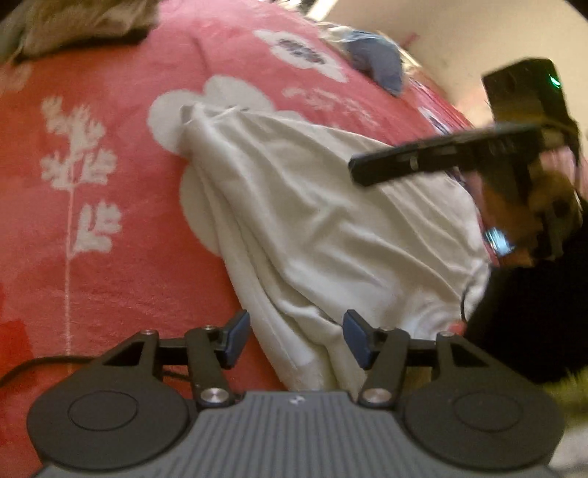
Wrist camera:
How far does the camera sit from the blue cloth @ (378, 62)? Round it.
The blue cloth @ (378, 62) sits about 0.63 metres away.
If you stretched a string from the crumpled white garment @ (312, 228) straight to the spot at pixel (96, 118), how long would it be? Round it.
They're about 0.23 metres apart.
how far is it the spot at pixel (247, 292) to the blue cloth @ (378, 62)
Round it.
About 0.78 metres, straight-line.
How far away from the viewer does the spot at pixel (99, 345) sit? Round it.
Roughly 0.13 metres.
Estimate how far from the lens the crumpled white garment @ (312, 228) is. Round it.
About 0.23 metres.
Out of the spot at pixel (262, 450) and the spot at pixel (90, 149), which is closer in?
That would be the spot at pixel (262, 450).
